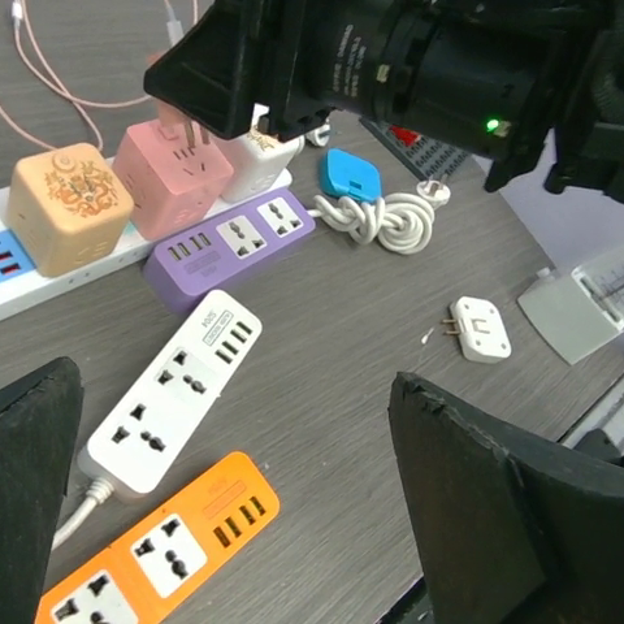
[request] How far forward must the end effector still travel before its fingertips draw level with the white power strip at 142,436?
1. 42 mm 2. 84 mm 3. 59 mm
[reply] 2.
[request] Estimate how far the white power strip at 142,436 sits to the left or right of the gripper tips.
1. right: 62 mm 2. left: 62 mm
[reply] 2.
